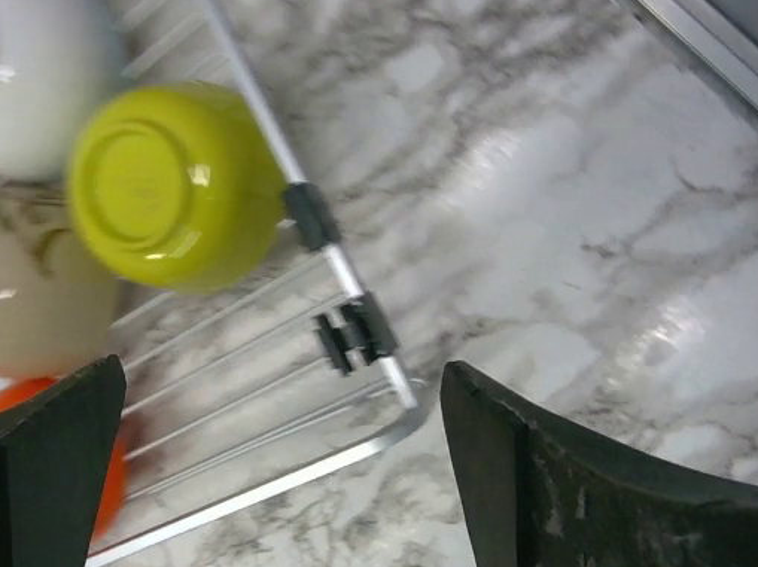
In the picture, would the dish rack located at (270, 383) be moved right or left to get to the beige bowl located at (8, 293)?
Answer: left
Which way along the image's horizontal axis does the beige bowl located at (8, 293) need to go to meet the lime green bowl located at (176, 183)? Reply with left or right.
Answer: right
Starting from the lime green bowl located at (176, 183), which way in the image do you go to reach the beige bowl located at (8, 293): up or down?
Answer: down
Toward the dish rack located at (270, 383), does the beige bowl located at (8, 293) need to move up or down in the image?
Answer: down
